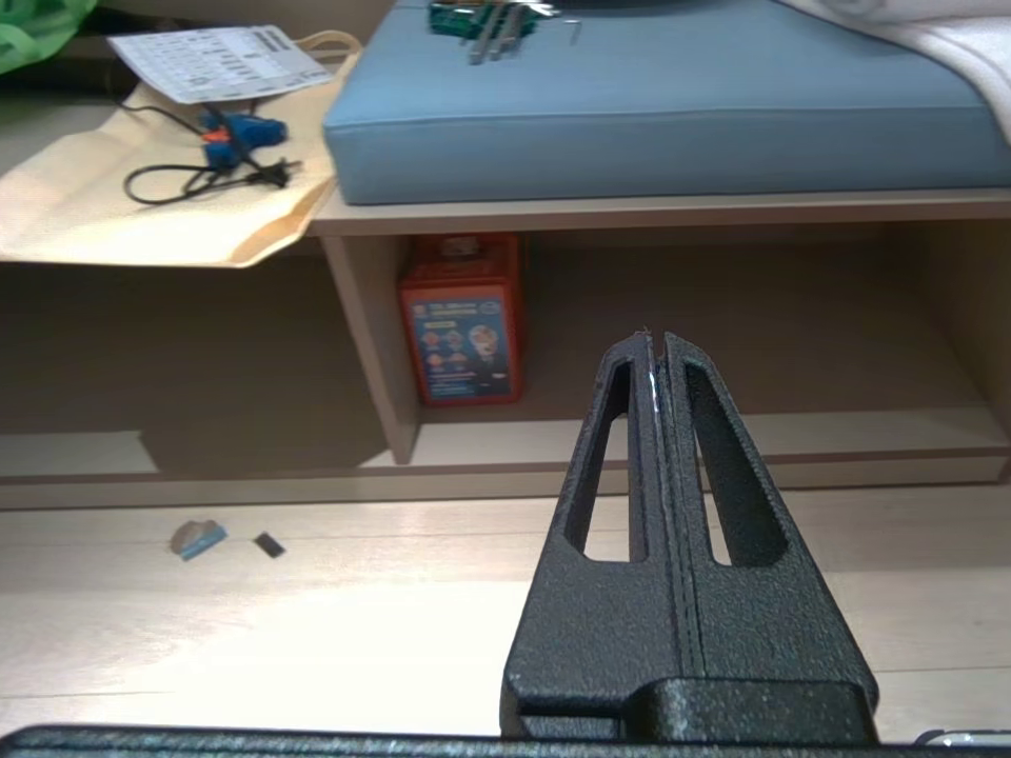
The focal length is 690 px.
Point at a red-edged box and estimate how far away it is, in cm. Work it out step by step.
Position in the image: (459, 287)
Edge pixels: (405, 322), (522, 317)
Span in the image = √((522 − 405)² + (322 − 317)²) = 117 px
Real span ≈ 14.6 cm
Distance from the camera = focal length × real span ÷ span in the image = 690 × 14.6 ÷ 117 = 86.1 cm
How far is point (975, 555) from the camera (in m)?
0.853
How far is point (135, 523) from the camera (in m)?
0.909
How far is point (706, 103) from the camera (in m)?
0.621
